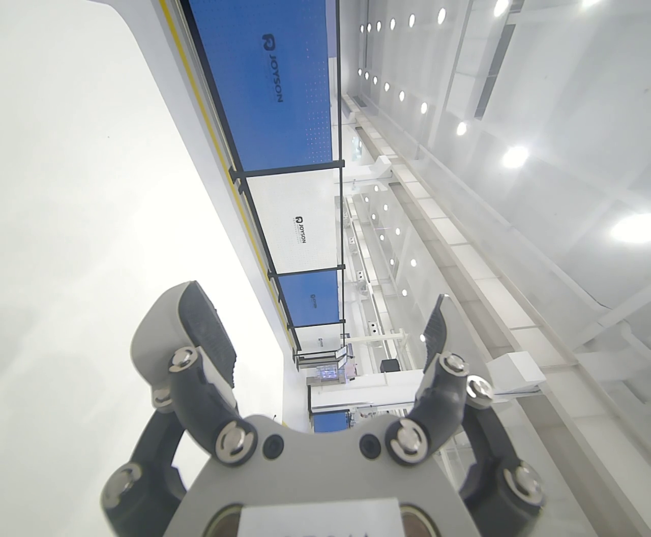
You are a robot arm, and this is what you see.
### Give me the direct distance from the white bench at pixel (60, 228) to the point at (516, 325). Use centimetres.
431

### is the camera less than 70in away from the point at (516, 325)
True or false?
false

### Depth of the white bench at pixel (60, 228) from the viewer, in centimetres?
19

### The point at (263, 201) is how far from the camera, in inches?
93

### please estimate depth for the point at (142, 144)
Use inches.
11

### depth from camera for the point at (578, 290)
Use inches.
105

